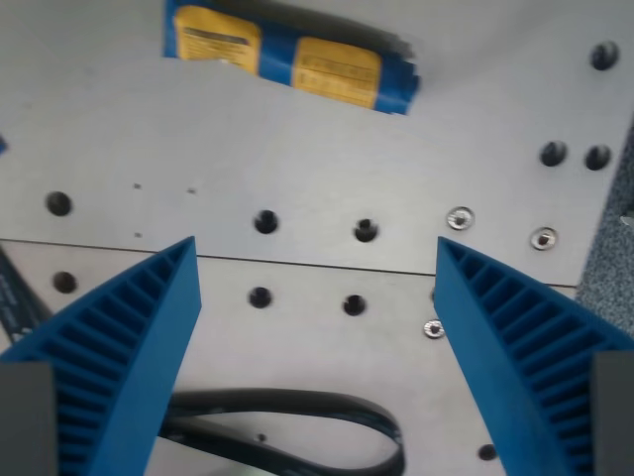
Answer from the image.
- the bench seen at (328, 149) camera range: 0.40 m
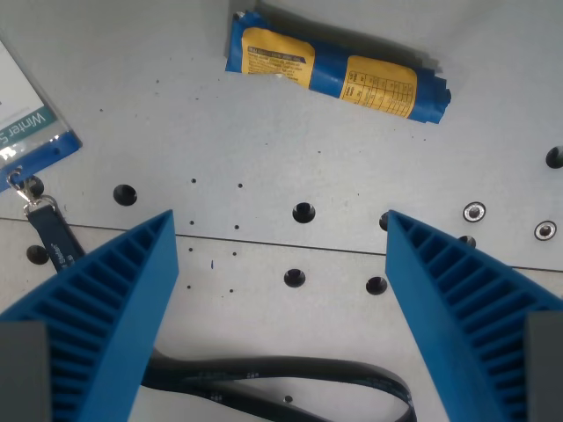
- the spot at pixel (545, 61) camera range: 0.38 m
